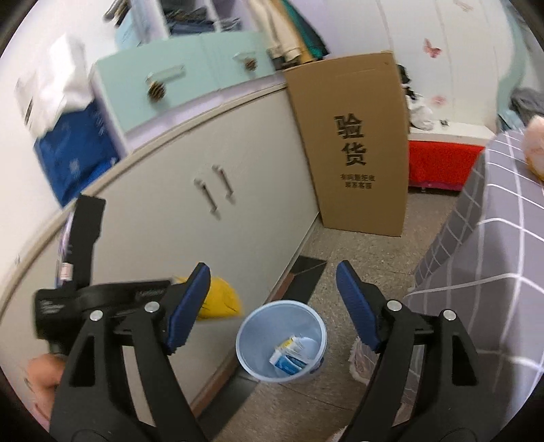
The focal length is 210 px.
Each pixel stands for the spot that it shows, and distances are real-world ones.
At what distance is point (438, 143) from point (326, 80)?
713 millimetres

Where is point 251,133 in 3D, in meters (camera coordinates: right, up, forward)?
(-0.070, 0.240, 0.625)

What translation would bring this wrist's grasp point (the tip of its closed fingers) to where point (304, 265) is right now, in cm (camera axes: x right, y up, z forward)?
(14.4, -22.1, 82.2)

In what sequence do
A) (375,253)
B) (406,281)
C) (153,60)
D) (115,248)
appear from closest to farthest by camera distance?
(115,248) < (153,60) < (406,281) < (375,253)

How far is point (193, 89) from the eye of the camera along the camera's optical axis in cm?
53.0

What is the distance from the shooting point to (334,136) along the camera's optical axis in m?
0.764

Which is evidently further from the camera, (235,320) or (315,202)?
(315,202)

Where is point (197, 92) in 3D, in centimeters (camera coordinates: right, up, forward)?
(-23.3, 35.9, 54.3)

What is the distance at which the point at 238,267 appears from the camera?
64.0 centimetres

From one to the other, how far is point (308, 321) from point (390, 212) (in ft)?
1.973

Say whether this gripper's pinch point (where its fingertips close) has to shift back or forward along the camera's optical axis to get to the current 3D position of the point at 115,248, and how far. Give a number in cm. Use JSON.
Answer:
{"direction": "forward", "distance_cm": 19.8}

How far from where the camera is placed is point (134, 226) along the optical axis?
0.363m

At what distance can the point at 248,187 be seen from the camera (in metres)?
0.642

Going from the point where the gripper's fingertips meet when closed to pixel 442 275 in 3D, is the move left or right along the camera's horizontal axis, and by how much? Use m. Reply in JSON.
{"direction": "right", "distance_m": 0.123}

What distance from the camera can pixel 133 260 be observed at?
362 mm

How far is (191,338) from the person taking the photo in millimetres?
486

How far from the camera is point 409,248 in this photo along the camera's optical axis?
0.807 meters

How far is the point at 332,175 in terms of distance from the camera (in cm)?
88.8

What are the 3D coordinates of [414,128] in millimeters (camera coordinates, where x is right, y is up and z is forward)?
(783, 451, 907)

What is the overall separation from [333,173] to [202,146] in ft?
1.918

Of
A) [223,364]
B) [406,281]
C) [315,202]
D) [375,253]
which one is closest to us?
[223,364]

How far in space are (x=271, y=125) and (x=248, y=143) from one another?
144 millimetres

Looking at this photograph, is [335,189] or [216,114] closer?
[216,114]

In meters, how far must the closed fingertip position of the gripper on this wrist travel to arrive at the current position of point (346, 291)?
0.048

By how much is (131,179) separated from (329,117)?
0.686 meters

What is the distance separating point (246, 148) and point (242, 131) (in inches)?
2.21

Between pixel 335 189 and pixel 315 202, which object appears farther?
pixel 315 202
